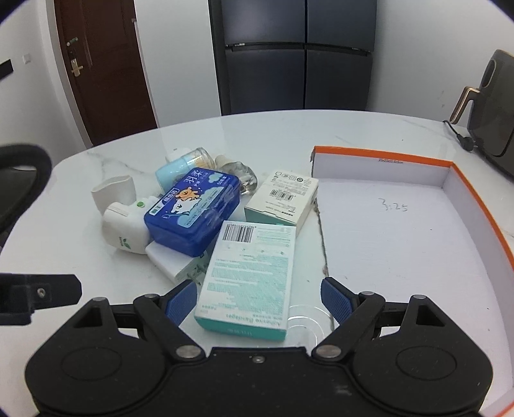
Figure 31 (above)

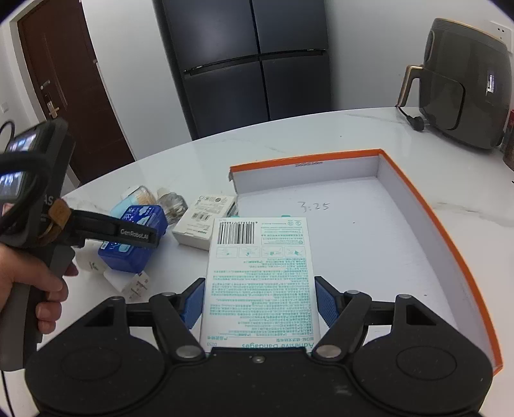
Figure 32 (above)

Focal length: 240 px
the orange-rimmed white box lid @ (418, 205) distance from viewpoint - 241 millimeters
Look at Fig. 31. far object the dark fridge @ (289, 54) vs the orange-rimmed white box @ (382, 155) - the dark fridge
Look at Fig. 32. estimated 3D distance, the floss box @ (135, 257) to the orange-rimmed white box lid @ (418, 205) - 332 millimeters
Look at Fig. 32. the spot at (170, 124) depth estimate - 1121 millimeters
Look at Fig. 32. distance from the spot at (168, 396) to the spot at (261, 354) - 26 millimeters
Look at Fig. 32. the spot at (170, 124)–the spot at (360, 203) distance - 1133 millimeters
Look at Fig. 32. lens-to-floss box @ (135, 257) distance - 240 millimeters
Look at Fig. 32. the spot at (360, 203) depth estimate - 305 millimeters
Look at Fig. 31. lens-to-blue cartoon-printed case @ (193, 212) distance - 199 millimeters
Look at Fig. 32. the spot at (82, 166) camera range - 1893 millimeters
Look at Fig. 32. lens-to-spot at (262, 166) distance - 326 millimeters
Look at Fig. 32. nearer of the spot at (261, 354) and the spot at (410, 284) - the spot at (261, 354)
